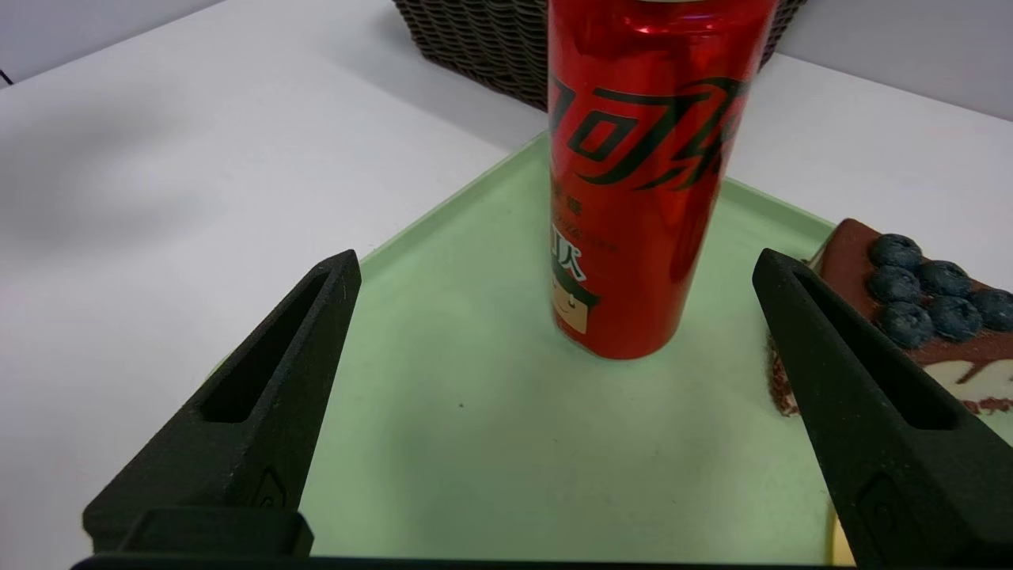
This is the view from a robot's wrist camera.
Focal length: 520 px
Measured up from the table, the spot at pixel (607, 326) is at 30 mm.
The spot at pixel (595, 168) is 104 mm above the table.
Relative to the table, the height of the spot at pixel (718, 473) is 0 mm.
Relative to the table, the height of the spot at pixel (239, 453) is 134 mm.
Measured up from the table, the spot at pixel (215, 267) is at 0 mm.
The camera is 198 mm above the table.
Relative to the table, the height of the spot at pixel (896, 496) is 121 mm.
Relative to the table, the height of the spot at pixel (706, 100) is 125 mm.
